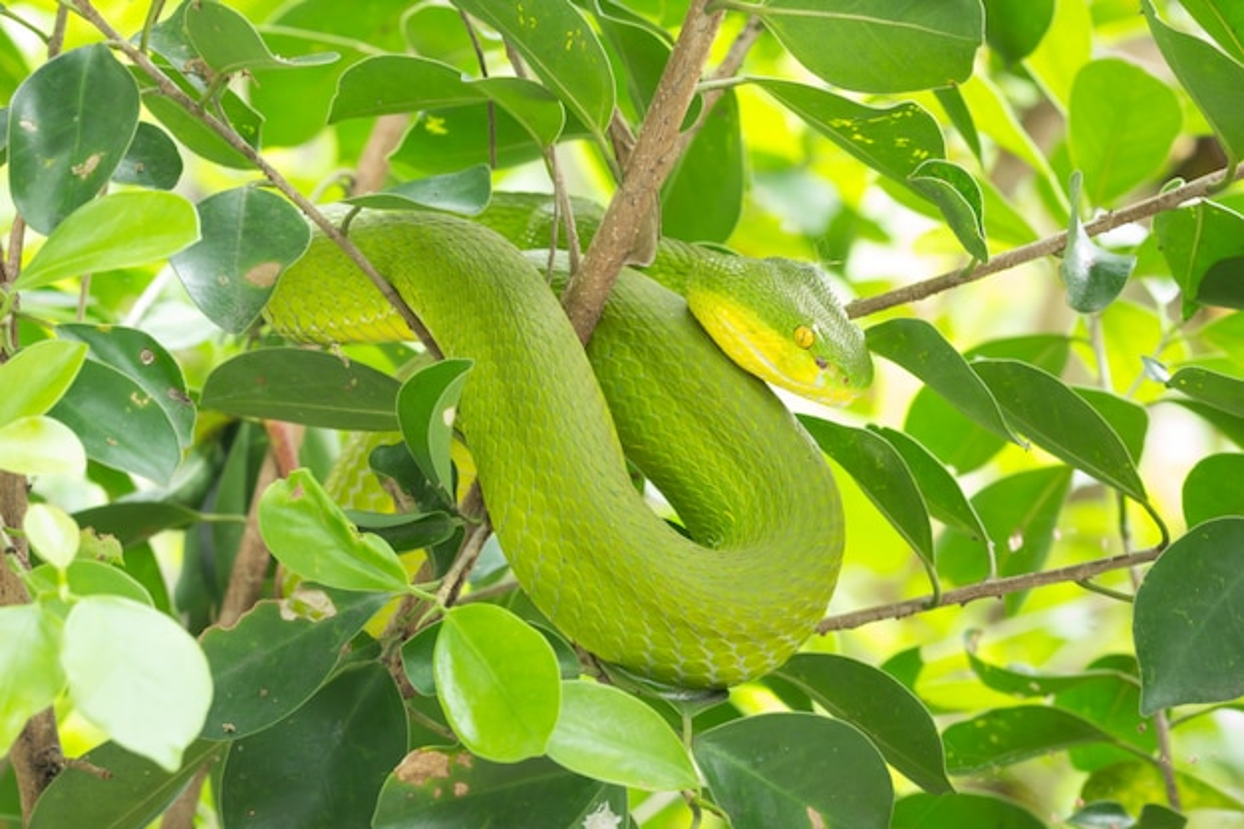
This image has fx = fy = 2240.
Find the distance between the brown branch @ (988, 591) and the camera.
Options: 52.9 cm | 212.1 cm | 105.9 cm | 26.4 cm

52.9 cm

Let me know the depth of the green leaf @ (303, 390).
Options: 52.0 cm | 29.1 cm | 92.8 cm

52.0 cm

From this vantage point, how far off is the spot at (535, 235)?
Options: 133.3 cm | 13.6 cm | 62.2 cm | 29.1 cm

62.2 cm

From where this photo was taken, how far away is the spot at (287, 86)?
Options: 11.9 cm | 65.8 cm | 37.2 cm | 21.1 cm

65.8 cm

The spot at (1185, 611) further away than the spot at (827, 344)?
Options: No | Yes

No

